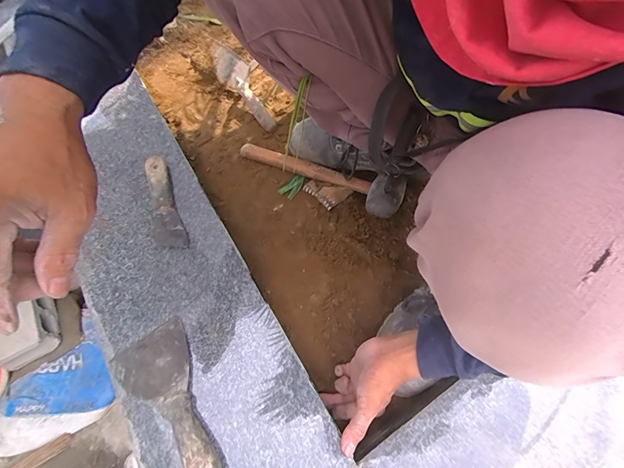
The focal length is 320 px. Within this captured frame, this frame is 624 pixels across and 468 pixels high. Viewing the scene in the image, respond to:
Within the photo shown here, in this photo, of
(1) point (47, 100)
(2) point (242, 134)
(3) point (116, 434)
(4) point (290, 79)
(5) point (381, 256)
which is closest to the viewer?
(1) point (47, 100)

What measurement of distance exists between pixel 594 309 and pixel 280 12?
30.8cm

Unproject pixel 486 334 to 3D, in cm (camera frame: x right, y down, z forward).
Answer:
(7.7, 4.4, 14.3)

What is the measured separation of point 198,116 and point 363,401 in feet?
2.209

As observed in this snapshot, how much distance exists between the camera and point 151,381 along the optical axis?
40.1cm

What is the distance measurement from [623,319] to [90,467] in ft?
5.528

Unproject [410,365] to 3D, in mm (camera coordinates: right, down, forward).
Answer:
(118, 158, 387)

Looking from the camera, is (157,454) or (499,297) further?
(157,454)

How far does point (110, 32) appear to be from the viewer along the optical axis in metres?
0.231

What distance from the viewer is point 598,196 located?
0.109 m

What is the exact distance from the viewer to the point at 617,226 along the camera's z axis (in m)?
0.108

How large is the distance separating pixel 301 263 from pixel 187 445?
307 mm

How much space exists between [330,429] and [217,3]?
46.0 centimetres

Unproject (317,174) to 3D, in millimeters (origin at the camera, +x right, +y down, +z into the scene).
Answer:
(10, -116, 636)

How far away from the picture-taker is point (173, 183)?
0.537m

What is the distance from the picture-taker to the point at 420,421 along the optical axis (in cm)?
39.0

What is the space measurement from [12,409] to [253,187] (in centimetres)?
145.6

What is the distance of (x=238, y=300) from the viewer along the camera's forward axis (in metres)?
0.453

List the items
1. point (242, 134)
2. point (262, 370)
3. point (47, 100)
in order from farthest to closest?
point (242, 134) → point (262, 370) → point (47, 100)

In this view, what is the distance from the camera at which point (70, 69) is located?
21.3cm

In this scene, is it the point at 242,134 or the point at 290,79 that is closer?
the point at 290,79

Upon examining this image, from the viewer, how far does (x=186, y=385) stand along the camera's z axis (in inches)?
15.61

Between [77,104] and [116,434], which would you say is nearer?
[77,104]
